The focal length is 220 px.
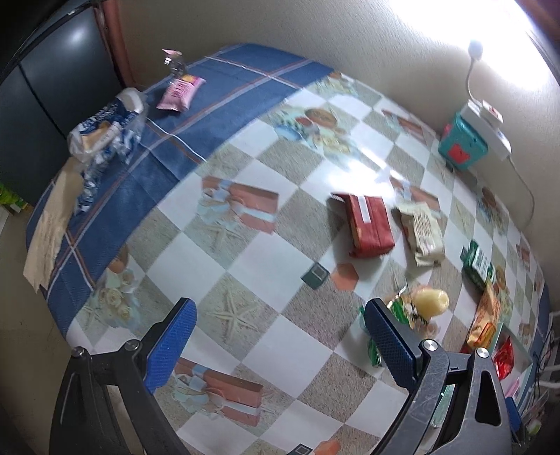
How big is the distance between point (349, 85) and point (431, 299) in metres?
0.40

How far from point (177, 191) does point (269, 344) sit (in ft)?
0.64

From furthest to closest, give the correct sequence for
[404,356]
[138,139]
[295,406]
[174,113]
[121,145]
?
[174,113], [138,139], [121,145], [295,406], [404,356]

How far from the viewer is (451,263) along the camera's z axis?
0.23 metres

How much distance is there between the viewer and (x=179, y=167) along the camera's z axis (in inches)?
9.40

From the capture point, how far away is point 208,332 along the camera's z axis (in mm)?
184

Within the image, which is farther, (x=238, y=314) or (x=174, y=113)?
(x=174, y=113)

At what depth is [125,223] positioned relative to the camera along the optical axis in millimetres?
210

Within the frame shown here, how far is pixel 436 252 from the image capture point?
21.1cm

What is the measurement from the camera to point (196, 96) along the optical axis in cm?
29.2

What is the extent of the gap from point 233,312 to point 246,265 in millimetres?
48

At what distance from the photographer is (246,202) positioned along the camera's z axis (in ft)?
0.76

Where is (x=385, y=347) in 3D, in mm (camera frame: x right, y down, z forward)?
(50, 50, 83)

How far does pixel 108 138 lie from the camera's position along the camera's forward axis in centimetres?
21.3

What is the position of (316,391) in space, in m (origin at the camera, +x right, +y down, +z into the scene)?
(0.036, 0.149, 0.171)

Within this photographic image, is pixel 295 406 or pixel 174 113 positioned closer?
pixel 295 406

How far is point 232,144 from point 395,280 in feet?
0.86
